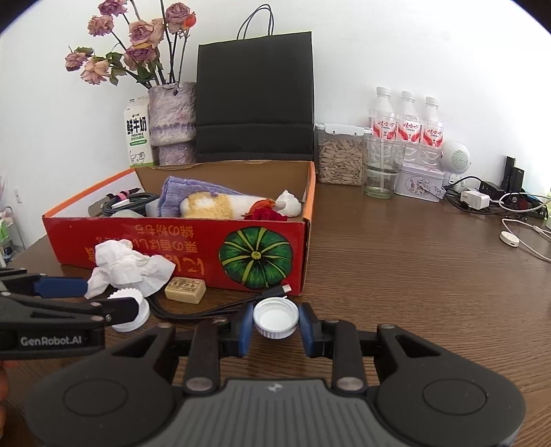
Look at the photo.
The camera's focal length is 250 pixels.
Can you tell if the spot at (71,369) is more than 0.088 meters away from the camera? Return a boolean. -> false
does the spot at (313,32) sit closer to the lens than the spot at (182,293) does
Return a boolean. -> false
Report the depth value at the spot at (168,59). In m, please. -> ~0.463 meters
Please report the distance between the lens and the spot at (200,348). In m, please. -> ~0.073 meters
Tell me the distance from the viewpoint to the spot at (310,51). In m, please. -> ~0.374 meters
